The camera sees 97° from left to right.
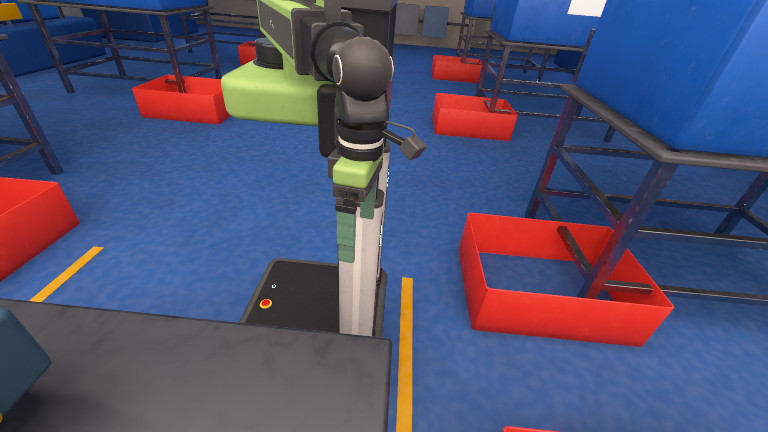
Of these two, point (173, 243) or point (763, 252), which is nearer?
point (173, 243)

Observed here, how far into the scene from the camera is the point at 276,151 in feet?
10.504

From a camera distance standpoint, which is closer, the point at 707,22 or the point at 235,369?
the point at 235,369

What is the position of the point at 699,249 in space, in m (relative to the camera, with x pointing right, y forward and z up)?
(2.198, 2.389, -0.233)

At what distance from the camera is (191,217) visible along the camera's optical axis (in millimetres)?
2292

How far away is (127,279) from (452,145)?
2.948 metres

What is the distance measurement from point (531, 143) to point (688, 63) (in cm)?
265.6

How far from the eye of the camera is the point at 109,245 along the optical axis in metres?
2.019

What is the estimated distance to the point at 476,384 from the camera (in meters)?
1.473

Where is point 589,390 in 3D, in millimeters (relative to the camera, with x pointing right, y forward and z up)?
(890, 1486, -756)

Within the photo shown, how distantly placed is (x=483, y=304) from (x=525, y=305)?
18.9cm

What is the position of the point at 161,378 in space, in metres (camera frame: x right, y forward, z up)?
(-0.392, 0.605, -0.287)

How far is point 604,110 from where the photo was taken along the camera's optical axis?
5.423ft

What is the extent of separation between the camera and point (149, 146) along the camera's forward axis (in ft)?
10.194

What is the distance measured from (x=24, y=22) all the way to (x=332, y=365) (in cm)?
696.9

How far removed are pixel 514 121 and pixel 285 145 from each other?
241.4 centimetres

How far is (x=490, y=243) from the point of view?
84.94 inches

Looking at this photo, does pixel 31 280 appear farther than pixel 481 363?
Yes

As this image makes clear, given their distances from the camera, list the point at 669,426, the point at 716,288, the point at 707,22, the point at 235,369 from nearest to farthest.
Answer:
the point at 235,369 < the point at 707,22 < the point at 669,426 < the point at 716,288

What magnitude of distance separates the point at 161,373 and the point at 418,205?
213.1cm

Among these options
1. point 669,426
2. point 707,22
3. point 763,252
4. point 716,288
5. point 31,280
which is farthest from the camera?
point 763,252

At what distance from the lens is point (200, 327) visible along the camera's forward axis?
27.33 inches

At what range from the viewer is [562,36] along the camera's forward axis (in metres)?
3.416
